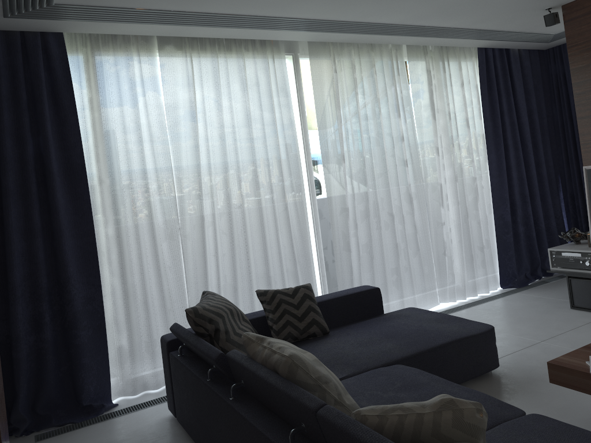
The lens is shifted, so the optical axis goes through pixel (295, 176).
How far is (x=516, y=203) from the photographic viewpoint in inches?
216

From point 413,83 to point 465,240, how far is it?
167cm

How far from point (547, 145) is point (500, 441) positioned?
4.69 meters

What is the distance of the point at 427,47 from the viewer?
512cm

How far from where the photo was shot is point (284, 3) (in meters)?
3.40

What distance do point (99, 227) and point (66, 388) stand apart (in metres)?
1.07

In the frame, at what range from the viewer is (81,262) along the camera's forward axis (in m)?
3.43

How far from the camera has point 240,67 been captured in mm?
4122

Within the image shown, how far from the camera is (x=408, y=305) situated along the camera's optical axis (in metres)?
4.75

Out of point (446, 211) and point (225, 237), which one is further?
point (446, 211)

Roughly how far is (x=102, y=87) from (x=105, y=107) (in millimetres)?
144

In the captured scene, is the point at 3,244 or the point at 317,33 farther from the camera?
the point at 317,33

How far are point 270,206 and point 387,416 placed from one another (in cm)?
275

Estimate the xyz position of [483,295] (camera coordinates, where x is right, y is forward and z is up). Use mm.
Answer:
(1921, 5197, -1214)

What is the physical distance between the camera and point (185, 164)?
3.92 metres

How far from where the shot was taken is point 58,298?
3.38 metres

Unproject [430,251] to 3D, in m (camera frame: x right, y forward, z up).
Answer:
(1.30, 4.90, -0.72)

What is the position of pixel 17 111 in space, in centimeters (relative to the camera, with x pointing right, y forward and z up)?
(-180, 330, 42)

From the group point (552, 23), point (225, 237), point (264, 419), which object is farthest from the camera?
point (552, 23)

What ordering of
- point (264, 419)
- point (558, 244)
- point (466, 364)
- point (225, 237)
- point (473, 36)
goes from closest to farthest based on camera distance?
1. point (264, 419)
2. point (466, 364)
3. point (225, 237)
4. point (473, 36)
5. point (558, 244)

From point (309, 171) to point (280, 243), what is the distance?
71 centimetres

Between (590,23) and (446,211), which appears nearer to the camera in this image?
(590,23)

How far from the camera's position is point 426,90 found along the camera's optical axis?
16.5ft
